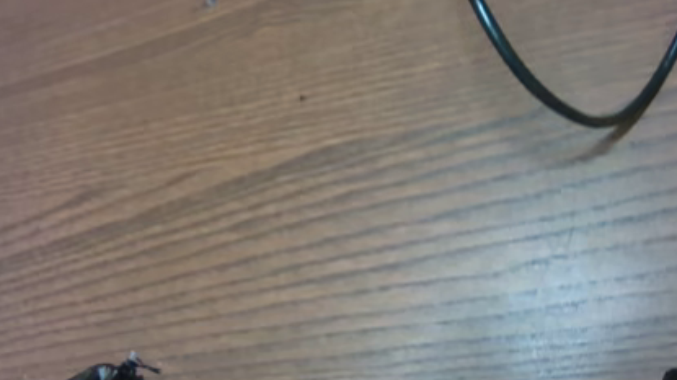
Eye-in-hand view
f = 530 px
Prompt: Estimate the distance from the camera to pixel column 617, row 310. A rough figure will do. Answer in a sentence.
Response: From the look of it, pixel column 617, row 310 is 196 mm from the camera.

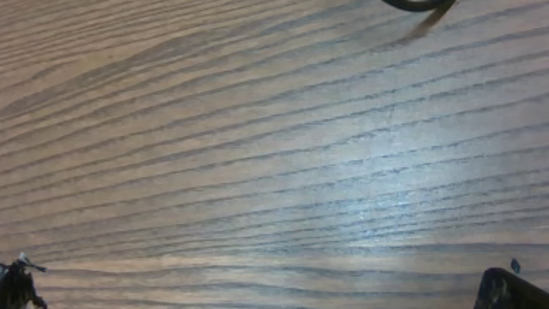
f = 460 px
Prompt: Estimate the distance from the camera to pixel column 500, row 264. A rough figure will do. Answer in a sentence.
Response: From the look of it, pixel column 500, row 264 is 197 mm from the camera.

